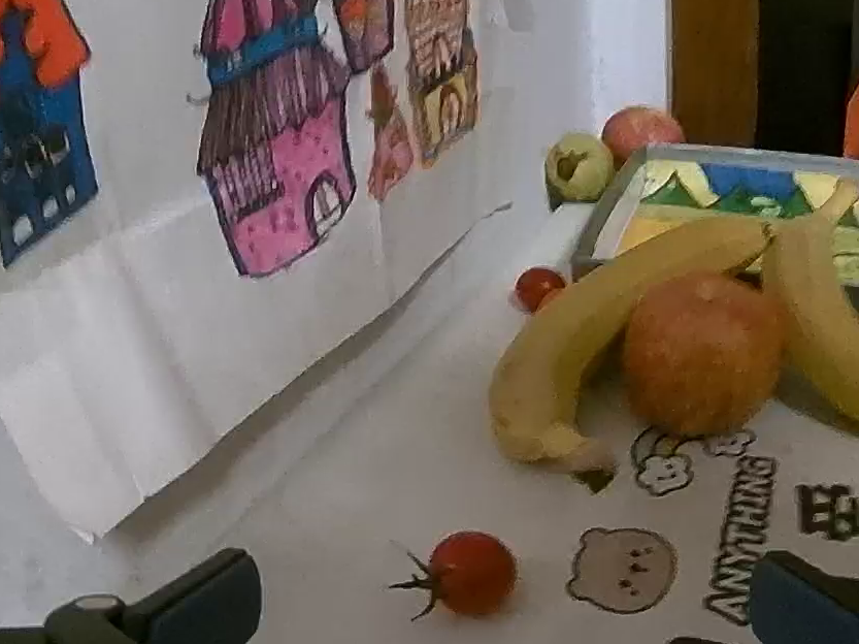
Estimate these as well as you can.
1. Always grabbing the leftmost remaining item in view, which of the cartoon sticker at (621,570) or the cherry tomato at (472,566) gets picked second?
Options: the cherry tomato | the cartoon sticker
the cartoon sticker
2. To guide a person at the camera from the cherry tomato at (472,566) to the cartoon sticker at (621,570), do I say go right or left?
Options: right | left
right
